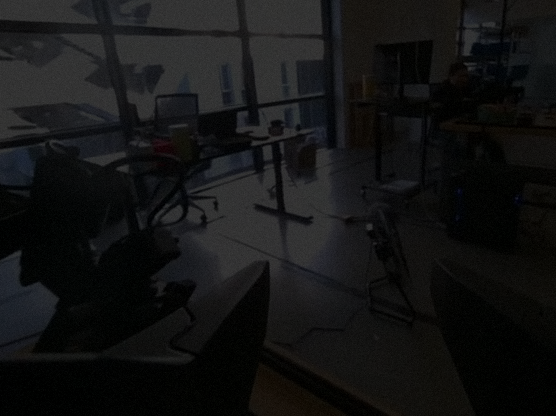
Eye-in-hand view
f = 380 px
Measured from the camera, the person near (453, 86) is 3.40 meters away.
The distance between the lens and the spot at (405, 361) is 1.67 meters.
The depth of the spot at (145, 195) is 3.64 meters.
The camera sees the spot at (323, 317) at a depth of 2.06 meters.
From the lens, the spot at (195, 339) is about 0.06 meters away.
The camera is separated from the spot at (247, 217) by 3.58 meters.
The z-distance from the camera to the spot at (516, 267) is 2.30 meters.
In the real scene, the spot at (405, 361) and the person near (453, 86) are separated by 2.77 meters, point to point.
